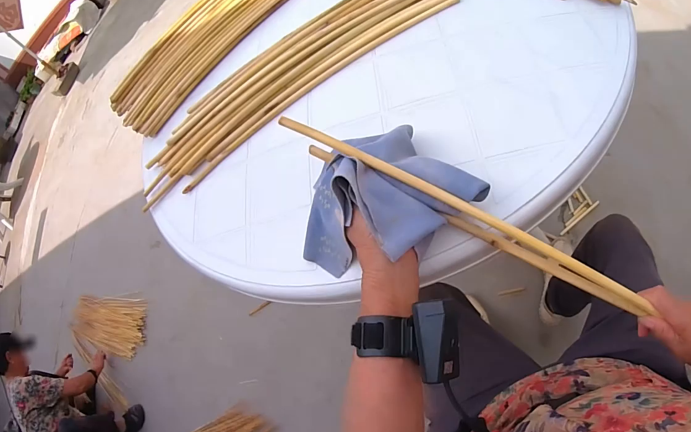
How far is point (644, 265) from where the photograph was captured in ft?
1.551

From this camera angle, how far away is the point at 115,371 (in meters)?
1.643

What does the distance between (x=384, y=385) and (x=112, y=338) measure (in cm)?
195.3

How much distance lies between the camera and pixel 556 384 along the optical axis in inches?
13.59

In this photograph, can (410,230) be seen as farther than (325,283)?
No

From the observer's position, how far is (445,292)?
2.061ft

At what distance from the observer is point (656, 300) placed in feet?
0.880

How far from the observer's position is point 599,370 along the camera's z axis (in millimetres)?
333

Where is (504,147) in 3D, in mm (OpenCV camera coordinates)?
(170, -79, 387)

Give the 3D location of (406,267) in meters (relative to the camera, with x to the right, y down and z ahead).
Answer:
(0.055, 0.047, 0.342)

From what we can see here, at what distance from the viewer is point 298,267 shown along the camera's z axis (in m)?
0.442

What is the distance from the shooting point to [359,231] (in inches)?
13.68

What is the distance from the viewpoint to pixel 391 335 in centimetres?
31.3

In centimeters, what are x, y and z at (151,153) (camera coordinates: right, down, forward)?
(-39.2, -13.1, 68.7)

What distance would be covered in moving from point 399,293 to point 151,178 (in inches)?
20.22

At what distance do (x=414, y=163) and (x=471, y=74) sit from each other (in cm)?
17.6

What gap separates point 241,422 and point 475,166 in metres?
1.229

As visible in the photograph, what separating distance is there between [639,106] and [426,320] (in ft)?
3.881

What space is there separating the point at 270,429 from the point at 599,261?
1128 millimetres
